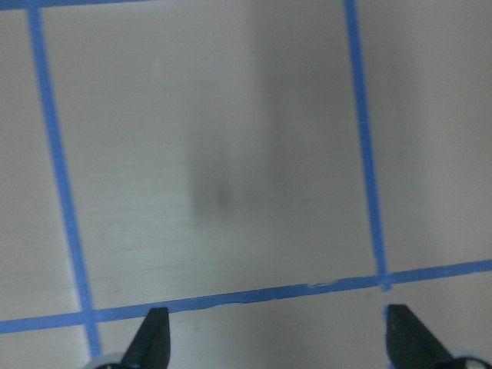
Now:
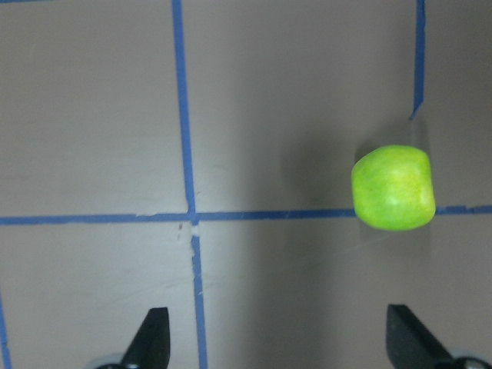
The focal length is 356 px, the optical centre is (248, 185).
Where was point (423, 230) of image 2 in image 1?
out of view
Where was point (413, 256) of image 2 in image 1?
out of view
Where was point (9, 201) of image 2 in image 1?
[130, 285]
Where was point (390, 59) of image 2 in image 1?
out of view
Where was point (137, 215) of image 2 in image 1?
[312, 285]
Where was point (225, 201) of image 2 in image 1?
[425, 255]
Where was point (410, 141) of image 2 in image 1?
out of view
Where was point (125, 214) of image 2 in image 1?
[296, 286]
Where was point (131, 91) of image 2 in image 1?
[302, 122]
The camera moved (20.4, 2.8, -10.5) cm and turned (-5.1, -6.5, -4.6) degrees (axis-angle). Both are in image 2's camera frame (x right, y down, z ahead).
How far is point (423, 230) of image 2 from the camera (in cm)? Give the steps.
Match in image 1: out of view, so can't triangulate
Depth by eye ≈ 38.8 cm
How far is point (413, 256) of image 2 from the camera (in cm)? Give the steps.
Match in image 1: out of view, so can't triangulate
Depth by eye ≈ 39.3 cm
